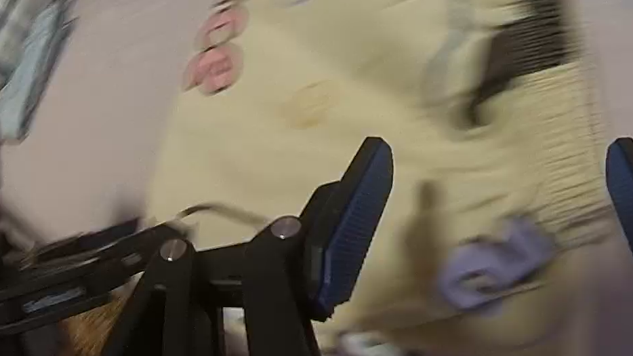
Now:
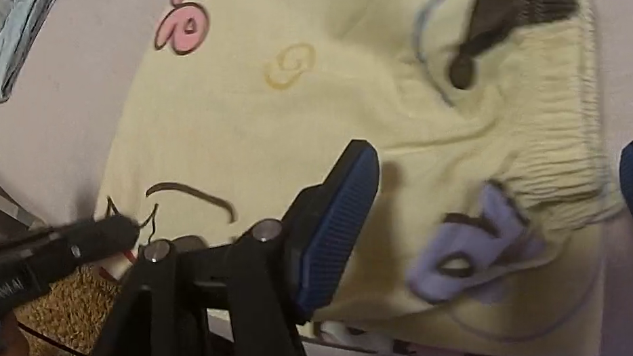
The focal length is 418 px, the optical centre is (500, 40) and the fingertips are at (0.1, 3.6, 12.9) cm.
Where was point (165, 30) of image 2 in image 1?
[194, 71]
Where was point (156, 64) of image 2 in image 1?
[189, 105]
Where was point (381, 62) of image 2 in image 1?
[398, 103]
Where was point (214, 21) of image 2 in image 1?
[240, 63]
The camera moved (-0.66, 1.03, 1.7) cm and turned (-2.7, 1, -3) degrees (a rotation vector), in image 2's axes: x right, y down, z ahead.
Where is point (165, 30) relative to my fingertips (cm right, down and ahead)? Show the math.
Match in image 1: (194, 71)
Lens distortion: too large to triangulate
Estimated depth ≈ 19.0 cm
Right of the camera ≈ -20.0 cm
Down from the camera ≈ -0.6 cm
From the fingertips = (right, down, depth) - fingertips = (-20.0, -0.6, 19.0) - (0.1, 3.6, 12.9) = (-20.1, -4.2, 6.1) cm
Is that point where the fingertips would close? no
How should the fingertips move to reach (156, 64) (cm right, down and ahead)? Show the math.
Match in image 1: (189, 105)
Lens distortion: too large to triangulate
Estimated depth ≈ 18.1 cm
Right of the camera ≈ -20.0 cm
Down from the camera ≈ 1.4 cm
From the fingertips = (right, down, depth) - fingertips = (-20.0, 1.4, 18.1) - (0.1, 3.6, 12.9) = (-20.1, -2.2, 5.2) cm
Is that point where the fingertips would close? no
